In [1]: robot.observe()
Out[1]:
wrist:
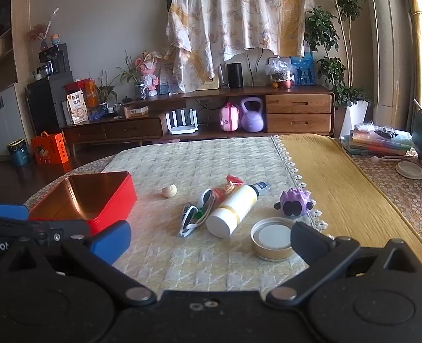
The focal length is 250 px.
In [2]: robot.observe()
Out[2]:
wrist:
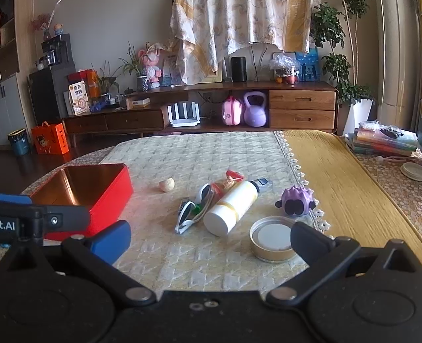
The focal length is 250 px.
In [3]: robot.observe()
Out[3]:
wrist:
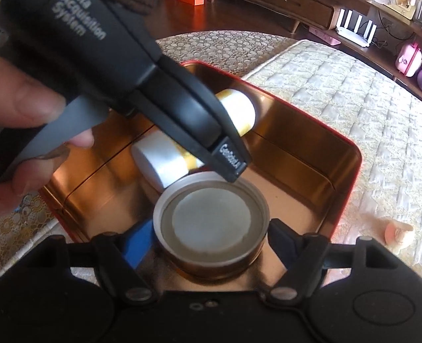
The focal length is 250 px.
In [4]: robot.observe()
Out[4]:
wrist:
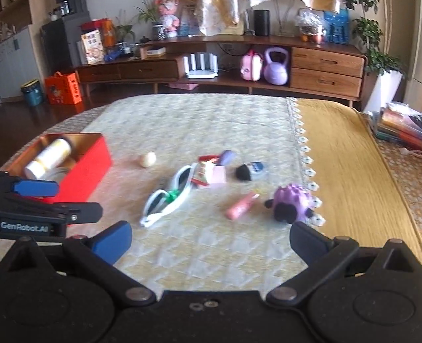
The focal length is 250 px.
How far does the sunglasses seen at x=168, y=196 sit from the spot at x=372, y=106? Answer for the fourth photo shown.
Around 1.69m.
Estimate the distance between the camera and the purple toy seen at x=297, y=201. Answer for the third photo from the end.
Around 0.37m.
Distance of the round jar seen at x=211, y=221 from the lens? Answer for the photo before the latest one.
Around 0.14m.
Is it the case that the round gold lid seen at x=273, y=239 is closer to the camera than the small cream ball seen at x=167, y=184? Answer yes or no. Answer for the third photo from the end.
Yes.
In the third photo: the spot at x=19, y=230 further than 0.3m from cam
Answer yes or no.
No.
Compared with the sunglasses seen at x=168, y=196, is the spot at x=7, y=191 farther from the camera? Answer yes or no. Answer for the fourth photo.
No.
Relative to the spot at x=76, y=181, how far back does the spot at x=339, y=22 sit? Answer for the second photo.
Around 0.87m.
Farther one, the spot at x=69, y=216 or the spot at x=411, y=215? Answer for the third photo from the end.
The spot at x=411, y=215.
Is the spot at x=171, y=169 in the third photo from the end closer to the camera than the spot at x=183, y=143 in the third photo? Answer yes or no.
No.
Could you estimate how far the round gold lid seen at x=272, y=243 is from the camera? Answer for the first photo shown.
Around 0.34m.
